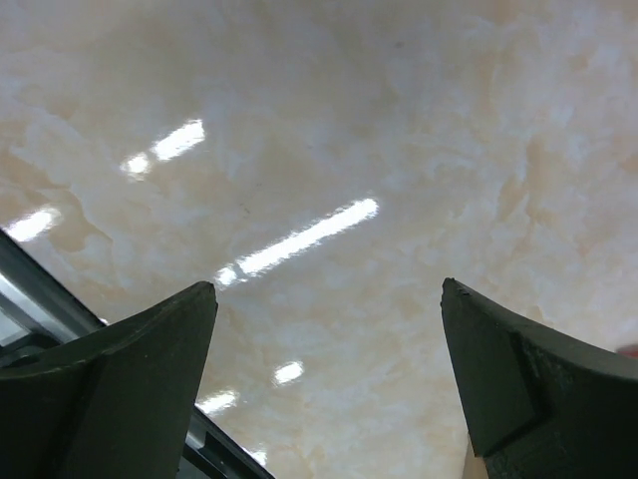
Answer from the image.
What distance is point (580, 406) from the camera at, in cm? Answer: Maybe 6.6 cm.
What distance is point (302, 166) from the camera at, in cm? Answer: Maybe 20.2 cm.
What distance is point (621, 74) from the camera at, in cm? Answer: Maybe 19.6 cm.
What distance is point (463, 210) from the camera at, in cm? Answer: Maybe 22.5 cm.
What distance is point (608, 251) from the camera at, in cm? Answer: Maybe 25.3 cm.
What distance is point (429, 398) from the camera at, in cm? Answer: Maybe 30.7 cm.
